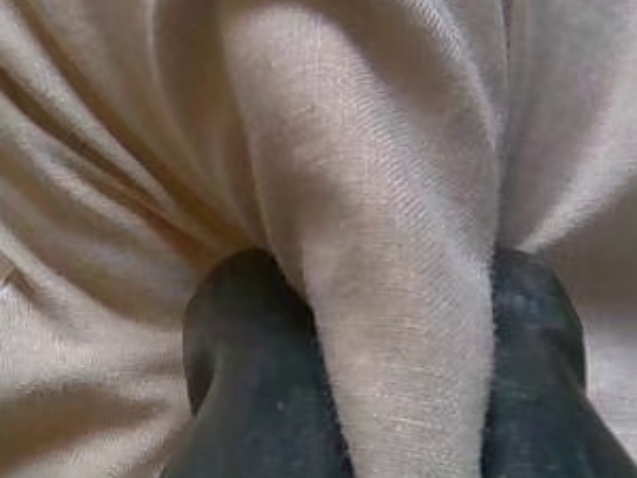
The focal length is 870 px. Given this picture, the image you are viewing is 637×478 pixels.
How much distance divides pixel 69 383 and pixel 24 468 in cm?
1.4

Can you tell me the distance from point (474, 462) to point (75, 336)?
0.212 feet

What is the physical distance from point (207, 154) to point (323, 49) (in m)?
0.019

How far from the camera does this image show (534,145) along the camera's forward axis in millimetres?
92

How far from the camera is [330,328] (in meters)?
0.062

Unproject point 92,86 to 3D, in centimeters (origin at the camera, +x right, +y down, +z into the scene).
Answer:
(-2.5, -1.7, 9.5)

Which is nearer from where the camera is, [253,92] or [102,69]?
[253,92]

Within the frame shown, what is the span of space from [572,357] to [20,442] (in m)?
0.075

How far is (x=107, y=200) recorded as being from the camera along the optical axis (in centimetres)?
10.1

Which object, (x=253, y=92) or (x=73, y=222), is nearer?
(x=253, y=92)

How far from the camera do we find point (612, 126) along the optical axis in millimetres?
92

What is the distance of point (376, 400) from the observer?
2.36 inches

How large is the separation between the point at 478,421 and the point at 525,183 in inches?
1.49

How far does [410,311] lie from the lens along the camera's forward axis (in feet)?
0.202

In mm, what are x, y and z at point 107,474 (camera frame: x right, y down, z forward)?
(-27, 30, 106)

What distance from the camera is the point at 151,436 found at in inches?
4.15

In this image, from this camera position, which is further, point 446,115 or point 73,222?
point 73,222

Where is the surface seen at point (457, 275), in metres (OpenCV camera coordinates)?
(0.010, 0.003, 0.063)

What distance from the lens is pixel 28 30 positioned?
97mm

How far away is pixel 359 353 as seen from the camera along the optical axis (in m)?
0.061

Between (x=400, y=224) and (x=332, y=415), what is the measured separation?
0.049ft
